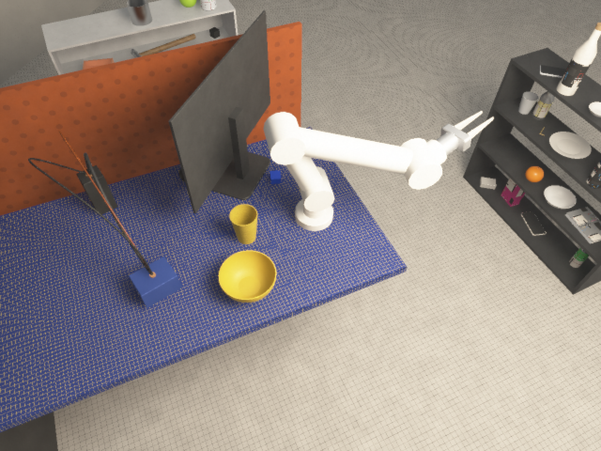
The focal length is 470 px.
In camera coordinates, the cup at (242, 218) has a depth of 4.9 ft.
In terms of distance to the camera, between the point at (166, 110) and the bowl at (247, 276) the larger belongs to the point at (166, 110).
Seen from the camera, of the monitor at (222, 122) and the point at (180, 396) the further one is the point at (180, 396).
Relative to the point at (420, 161), the point at (284, 89) is further back by 1.9 ft.
Ranking the point at (546, 413) and the point at (568, 200) by depth, the farther comes out as the point at (568, 200).
The image puts the point at (289, 157) at a depth of 4.1 ft.
